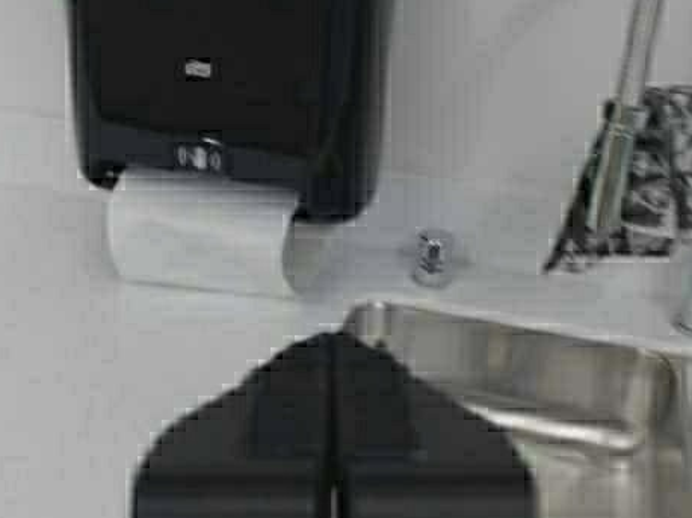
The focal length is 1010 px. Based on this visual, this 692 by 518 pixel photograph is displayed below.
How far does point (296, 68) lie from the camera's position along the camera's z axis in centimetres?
91.4

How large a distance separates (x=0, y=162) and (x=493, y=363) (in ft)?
2.14

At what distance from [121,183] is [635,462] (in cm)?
59.7

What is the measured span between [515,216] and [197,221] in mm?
353

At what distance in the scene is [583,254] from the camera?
88.9 cm

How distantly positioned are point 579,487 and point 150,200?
0.53 m

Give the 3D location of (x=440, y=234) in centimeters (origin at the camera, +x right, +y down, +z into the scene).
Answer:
(10.2, -2.6, 108.0)

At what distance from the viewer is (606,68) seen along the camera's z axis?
102.5cm

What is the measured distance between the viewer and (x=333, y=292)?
106.9cm

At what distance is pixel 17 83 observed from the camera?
1.19m

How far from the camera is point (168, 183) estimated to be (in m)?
1.01

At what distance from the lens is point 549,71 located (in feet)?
3.41

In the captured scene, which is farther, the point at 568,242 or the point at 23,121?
the point at 23,121

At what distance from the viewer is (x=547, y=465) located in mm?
1042

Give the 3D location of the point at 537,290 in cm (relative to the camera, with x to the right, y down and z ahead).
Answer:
(21.0, 3.5, 109.7)

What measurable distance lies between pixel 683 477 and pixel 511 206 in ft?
1.19

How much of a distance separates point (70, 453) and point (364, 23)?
0.45 m

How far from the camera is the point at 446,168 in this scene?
3.630 ft

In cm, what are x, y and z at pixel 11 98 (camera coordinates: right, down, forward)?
(-39.6, -19.0, 119.9)
